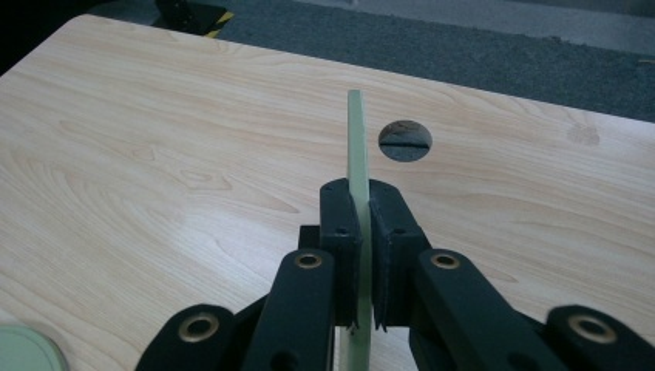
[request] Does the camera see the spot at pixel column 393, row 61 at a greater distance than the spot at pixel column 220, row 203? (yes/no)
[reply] Yes.
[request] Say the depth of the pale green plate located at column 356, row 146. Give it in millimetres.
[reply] Approx. 119 mm.
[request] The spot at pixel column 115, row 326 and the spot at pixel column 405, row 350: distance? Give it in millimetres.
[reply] Approx. 223 mm.
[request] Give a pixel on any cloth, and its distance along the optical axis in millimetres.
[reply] No cloth in this image.
